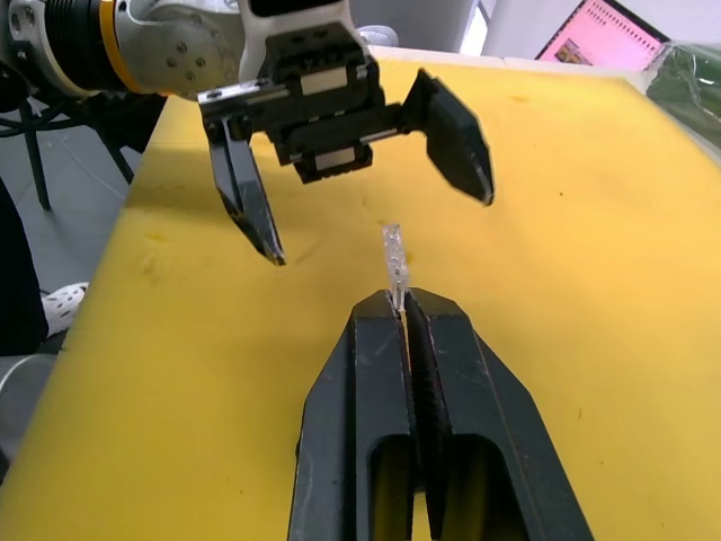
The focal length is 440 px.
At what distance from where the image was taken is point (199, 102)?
0.173 meters

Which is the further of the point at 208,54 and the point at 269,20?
the point at 208,54

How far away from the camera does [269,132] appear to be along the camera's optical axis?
0.635 feet

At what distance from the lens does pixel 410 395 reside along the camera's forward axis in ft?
0.210

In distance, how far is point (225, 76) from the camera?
0.249 m

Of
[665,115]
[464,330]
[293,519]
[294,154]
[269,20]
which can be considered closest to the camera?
[293,519]

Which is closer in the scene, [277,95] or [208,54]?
[277,95]

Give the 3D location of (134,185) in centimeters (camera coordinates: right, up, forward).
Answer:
(-15.2, 5.4, 29.1)

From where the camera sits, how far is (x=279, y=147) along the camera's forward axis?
0.201m

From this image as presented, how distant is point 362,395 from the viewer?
6.3 cm

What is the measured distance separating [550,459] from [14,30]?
32.1 cm

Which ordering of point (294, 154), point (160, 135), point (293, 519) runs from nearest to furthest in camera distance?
point (293, 519), point (294, 154), point (160, 135)

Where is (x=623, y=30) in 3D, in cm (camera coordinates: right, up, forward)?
(51.9, 47.0, 87.0)

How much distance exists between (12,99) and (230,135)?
19.6 cm

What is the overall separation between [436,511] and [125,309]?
21.0 centimetres

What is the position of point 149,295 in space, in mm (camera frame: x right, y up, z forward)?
(-115, -16, 235)

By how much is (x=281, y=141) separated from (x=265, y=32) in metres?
0.044

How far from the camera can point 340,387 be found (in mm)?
67

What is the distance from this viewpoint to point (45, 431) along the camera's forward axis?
18.1 centimetres

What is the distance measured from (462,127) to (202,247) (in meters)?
0.168

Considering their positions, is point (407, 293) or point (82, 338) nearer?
point (407, 293)

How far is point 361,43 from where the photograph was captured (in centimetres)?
18.2
